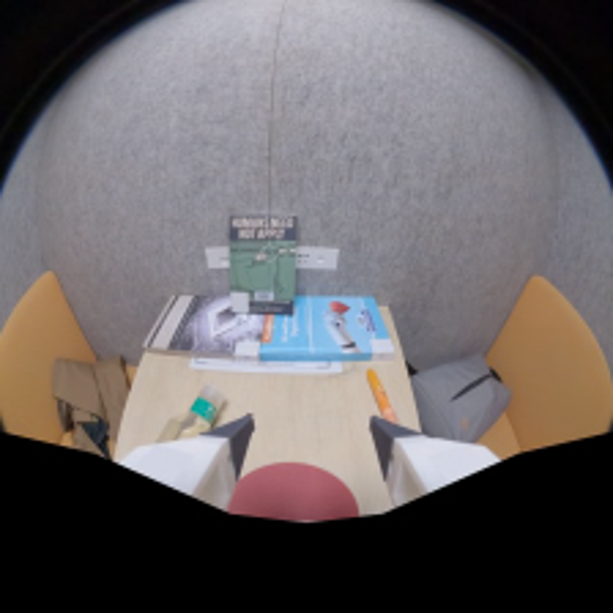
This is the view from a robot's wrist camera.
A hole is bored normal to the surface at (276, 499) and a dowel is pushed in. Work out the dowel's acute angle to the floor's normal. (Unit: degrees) 1
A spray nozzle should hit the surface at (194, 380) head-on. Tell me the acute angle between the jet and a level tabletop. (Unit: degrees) 90
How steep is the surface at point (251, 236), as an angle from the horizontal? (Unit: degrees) 73
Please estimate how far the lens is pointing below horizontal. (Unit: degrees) 36
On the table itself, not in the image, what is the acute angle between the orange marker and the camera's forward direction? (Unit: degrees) 11
